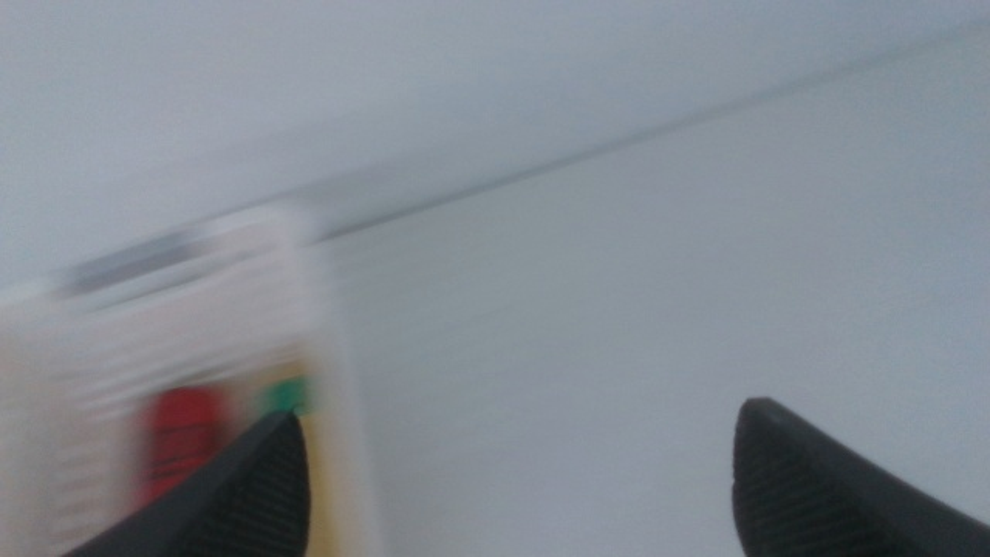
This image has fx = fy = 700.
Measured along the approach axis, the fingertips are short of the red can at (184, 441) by 10.8 inches.
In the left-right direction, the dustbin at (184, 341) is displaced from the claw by 7.6 inches to the left.
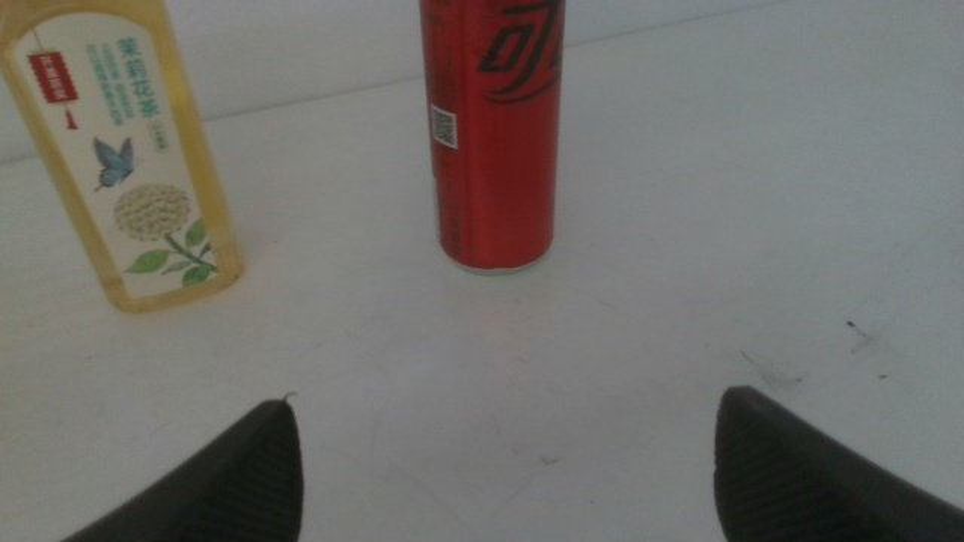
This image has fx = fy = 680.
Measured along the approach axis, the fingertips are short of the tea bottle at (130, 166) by 6.3 inches.
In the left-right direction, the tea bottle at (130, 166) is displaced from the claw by 5.4 inches to the left.
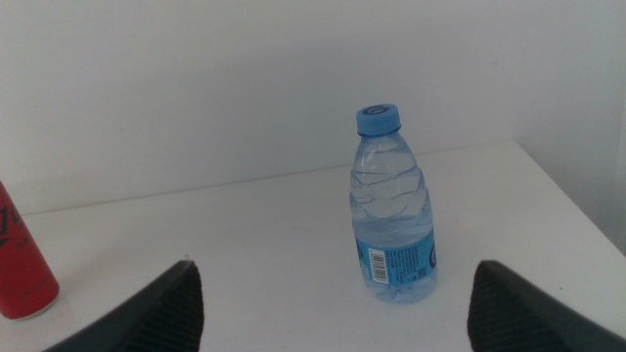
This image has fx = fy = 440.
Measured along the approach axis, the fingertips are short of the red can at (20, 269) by 11.0 inches.
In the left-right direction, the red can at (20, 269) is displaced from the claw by 11.8 inches to the left.
